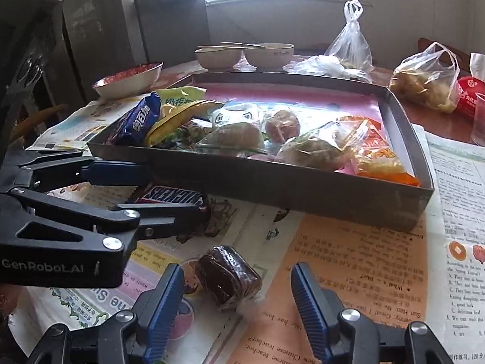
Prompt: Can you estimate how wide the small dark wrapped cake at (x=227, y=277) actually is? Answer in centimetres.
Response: 3.1 centimetres or so.

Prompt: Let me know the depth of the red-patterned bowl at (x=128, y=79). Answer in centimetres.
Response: Roughly 40.3 centimetres from the viewpoint.

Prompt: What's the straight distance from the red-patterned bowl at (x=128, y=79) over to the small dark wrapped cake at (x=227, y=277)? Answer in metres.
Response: Approximately 0.461 metres.

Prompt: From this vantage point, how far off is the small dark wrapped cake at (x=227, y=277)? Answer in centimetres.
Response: 11.2 centimetres.

